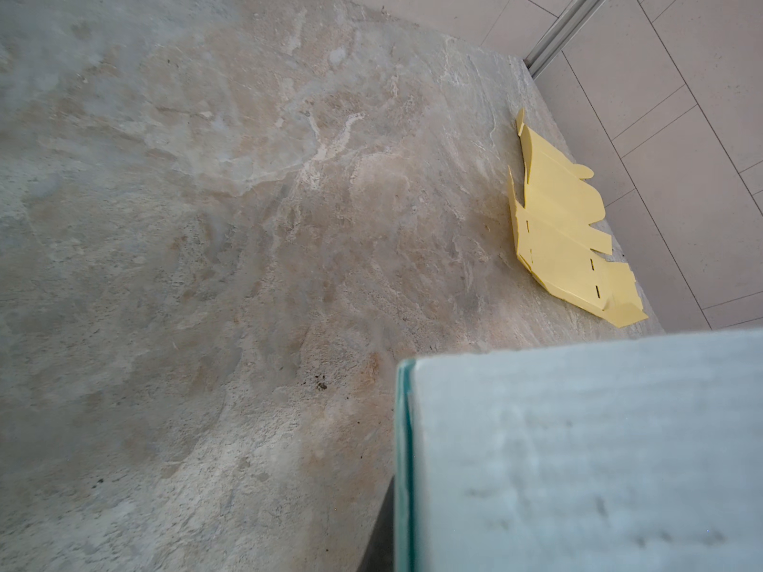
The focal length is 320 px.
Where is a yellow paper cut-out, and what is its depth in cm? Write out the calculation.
Position in the image: (555, 237)
Edges: (517, 117), (594, 314)
Size in the image = sqrt((594 - 517)^2 + (314 - 117)^2) = 212 px
True size ≈ 30.8 cm
Depth = focal length * true size / size in the image = 320 * 30.8 / 212 = 46.5 cm
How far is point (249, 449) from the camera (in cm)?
19.0
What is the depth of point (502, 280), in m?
0.370
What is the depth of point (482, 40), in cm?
57.3
